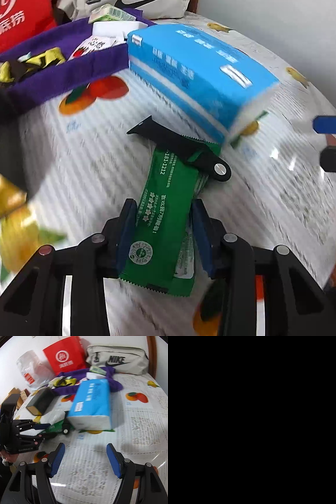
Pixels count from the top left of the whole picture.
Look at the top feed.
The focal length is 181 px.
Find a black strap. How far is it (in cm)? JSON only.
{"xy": [181, 149], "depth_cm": 14.1}
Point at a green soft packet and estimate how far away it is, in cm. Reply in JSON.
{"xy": [166, 210], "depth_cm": 11.7}
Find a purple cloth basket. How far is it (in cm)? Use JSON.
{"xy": [72, 72], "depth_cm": 17.2}
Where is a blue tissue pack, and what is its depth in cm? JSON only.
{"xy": [195, 72], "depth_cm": 13.1}
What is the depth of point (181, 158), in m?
0.14
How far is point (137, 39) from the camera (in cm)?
16.1
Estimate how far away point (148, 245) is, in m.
0.11
